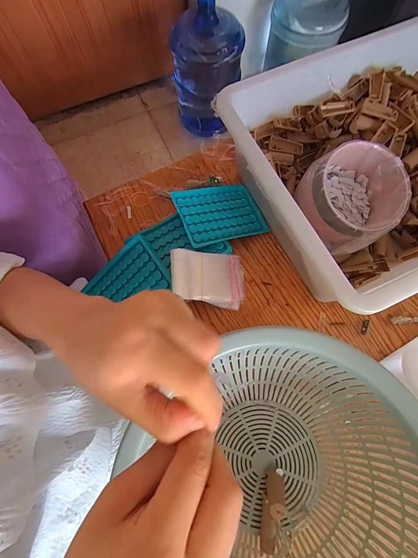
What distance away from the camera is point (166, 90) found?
1155mm

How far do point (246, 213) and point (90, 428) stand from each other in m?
0.343

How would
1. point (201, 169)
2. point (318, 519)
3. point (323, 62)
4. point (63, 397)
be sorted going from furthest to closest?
point (201, 169) → point (323, 62) → point (318, 519) → point (63, 397)

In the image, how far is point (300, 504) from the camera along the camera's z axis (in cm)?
30.8

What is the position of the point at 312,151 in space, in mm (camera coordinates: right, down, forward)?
(160, -197, 418)

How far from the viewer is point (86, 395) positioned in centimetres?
27.2

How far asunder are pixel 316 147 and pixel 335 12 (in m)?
0.739

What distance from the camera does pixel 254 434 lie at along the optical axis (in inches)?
13.07

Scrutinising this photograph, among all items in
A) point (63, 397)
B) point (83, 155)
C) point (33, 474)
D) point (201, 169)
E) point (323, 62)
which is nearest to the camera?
point (33, 474)

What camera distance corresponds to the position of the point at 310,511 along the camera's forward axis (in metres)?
0.306

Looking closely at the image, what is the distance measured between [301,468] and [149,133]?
4.043 feet

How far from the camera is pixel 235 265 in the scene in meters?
0.395

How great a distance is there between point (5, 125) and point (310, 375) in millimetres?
449

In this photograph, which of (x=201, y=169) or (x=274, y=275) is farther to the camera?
(x=201, y=169)

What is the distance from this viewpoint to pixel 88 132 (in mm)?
1144

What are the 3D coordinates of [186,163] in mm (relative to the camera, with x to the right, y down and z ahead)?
(-39, -196, 461)

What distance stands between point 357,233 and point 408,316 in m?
0.149

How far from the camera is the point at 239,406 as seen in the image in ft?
1.119

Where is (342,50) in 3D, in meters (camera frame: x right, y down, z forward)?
(0.176, -0.301, 0.357)

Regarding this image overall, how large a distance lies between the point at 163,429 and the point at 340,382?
23.1 cm

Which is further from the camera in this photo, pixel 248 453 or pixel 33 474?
pixel 248 453

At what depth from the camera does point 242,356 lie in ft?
0.988

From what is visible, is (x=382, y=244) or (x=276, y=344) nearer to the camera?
(x=276, y=344)
